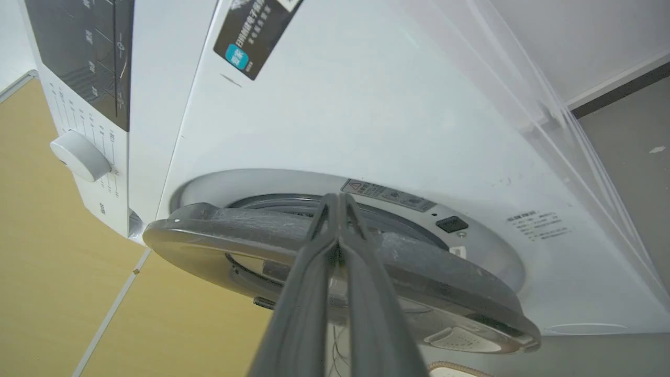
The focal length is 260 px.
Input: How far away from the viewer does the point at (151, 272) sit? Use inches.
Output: Roughly 48 in from the viewpoint.
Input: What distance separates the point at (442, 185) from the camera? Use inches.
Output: The camera is 7 in from the point at (442, 185).
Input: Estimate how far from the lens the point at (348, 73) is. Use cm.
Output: Roughly 14 cm.
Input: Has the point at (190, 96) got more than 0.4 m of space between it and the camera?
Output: No.
